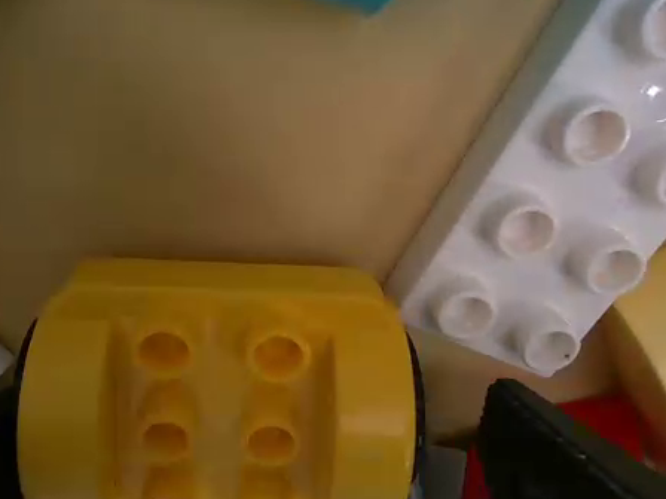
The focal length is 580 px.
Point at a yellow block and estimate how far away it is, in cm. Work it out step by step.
Location: (217, 334)
Opposite edges: (18, 407), (415, 407)
Size in pixels = 415 - 18 = 397 px
Real size ≈ 5.1 cm
Depth = focal length × real size / size in pixels = 580 × 5.1 / 397 = 7.5 cm
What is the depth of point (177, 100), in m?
0.091
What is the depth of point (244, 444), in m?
0.079
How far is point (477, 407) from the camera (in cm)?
11.9
